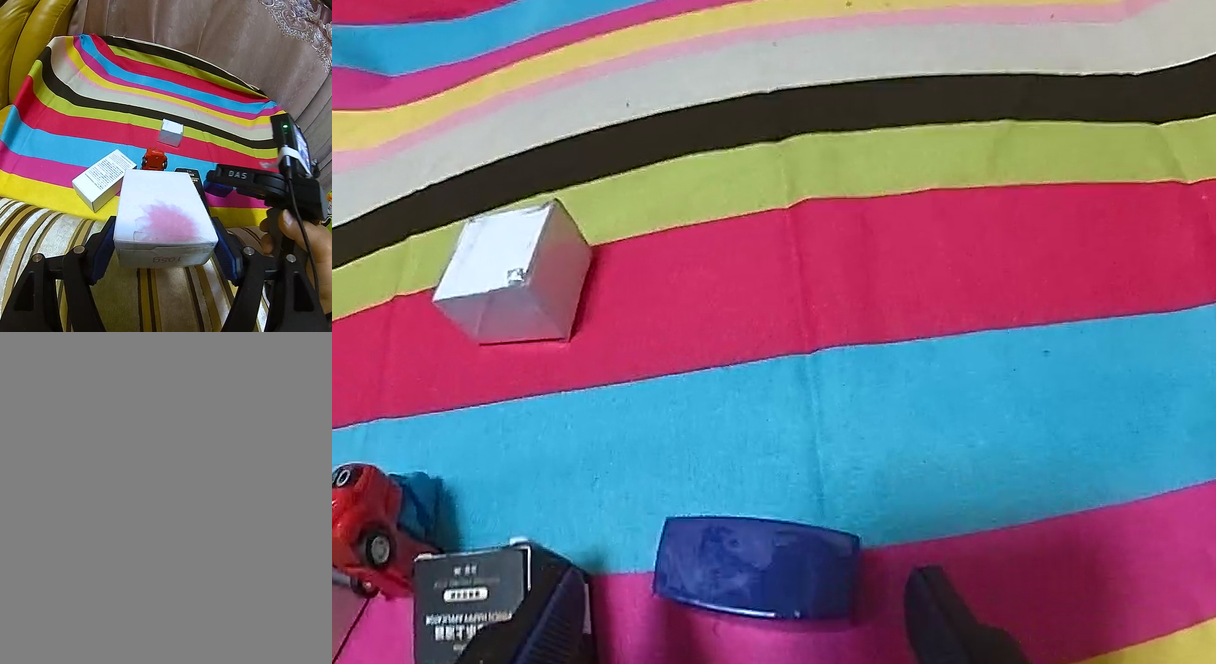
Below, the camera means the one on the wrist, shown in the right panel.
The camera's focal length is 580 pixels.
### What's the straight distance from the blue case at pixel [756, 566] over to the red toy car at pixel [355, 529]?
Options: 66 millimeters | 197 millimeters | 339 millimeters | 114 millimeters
114 millimeters

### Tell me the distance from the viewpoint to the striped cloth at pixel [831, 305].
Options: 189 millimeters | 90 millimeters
189 millimeters

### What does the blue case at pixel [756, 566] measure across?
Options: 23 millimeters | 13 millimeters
23 millimeters

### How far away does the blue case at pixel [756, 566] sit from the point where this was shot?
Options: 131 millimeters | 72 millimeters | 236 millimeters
131 millimeters

